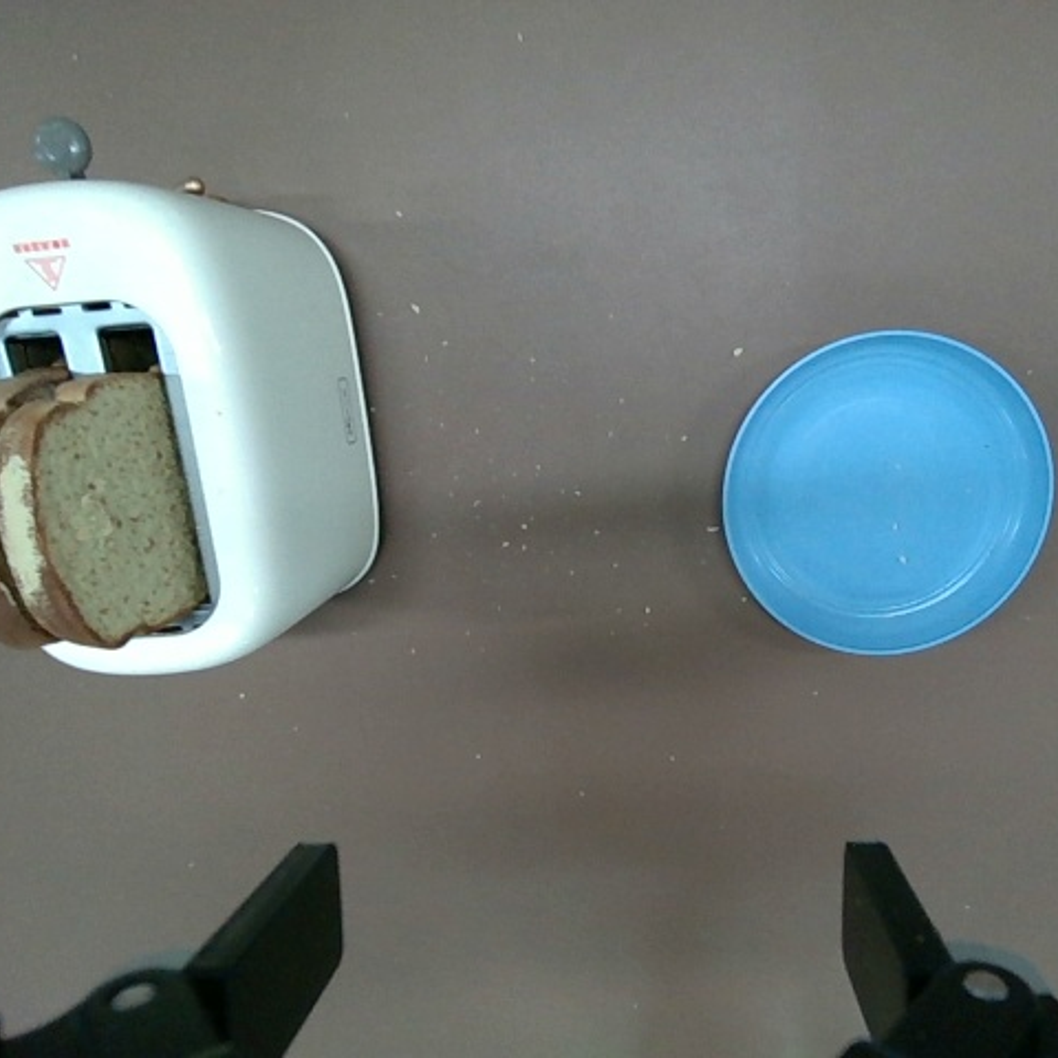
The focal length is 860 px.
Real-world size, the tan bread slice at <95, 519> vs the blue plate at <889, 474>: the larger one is the blue plate.
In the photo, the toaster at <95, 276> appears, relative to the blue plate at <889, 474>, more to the left.
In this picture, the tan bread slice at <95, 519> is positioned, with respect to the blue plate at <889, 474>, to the left.
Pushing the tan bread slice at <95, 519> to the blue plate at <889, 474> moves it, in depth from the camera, farther
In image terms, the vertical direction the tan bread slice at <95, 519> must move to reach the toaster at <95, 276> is up.
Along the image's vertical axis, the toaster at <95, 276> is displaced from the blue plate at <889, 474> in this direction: up.
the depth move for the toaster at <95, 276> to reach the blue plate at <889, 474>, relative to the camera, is farther
